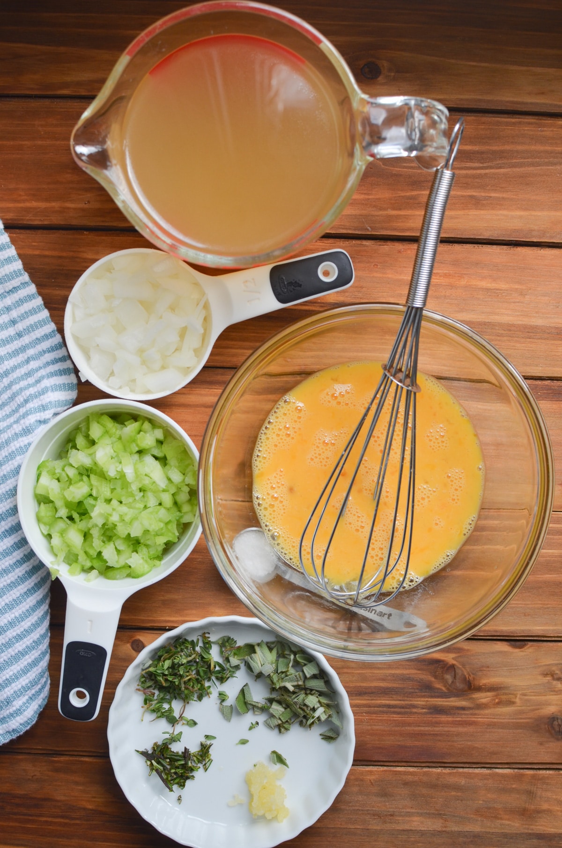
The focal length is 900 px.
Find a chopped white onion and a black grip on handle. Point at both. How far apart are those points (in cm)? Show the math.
Chopped white onion: pixel (141, 323), depth ≈ 44.6 cm
Black grip on handle: pixel (311, 275), depth ≈ 43.5 cm
Gap across the image ≈ 8.7 cm
Depth gap = 44.6 - 43.5 = 1.1 cm
Total distance = sqrt(gap across the image^2 + depth gap^2) = sqrt(8.7^2 + 1.1^2) = 8.8 cm
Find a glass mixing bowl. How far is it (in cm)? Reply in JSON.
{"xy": [494, 523], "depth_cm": 44.4}
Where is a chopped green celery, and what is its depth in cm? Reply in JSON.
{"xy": [115, 502], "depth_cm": 44.5}
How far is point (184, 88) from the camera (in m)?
0.396
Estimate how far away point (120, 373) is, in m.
0.448
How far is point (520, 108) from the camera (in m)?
0.460
